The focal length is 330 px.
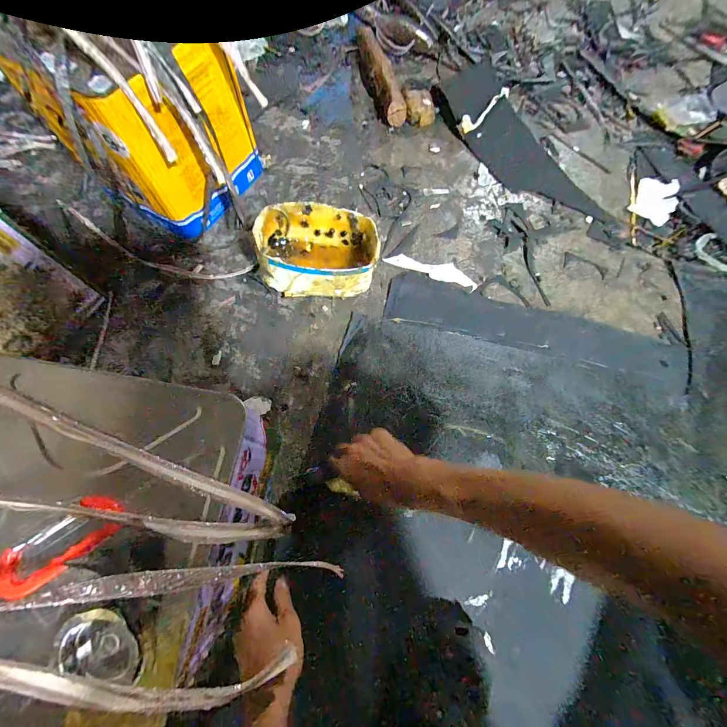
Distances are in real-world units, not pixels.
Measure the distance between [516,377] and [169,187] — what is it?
652 mm

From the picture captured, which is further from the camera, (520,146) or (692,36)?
(692,36)

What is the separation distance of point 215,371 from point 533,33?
1251mm

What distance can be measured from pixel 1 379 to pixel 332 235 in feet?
1.754

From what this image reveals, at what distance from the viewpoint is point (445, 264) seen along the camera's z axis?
2.128 ft

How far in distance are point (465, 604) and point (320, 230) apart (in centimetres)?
62.3

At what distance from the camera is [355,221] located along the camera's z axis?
56.9 centimetres

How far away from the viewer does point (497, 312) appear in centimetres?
60.8

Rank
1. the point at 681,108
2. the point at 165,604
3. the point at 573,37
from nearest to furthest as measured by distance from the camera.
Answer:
the point at 165,604
the point at 681,108
the point at 573,37

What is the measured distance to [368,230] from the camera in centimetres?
56.0

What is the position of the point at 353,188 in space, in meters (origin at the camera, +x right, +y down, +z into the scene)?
(-0.020, -0.367, 0.692)

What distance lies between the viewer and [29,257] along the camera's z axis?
43.8 cm

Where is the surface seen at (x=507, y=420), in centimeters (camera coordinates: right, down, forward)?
(23.0, 9.1, 52.8)

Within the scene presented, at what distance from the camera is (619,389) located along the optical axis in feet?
1.805

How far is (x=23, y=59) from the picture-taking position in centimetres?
41.3

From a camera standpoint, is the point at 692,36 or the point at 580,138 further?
the point at 692,36

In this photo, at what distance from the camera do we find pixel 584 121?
2.641 ft

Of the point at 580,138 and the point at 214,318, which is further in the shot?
the point at 580,138

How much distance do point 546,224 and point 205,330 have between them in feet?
2.309

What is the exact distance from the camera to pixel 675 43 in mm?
913

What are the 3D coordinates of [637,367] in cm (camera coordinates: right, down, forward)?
(46.6, 0.7, 56.1)

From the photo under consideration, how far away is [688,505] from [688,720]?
255mm

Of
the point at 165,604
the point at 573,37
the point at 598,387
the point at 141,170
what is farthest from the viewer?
the point at 573,37
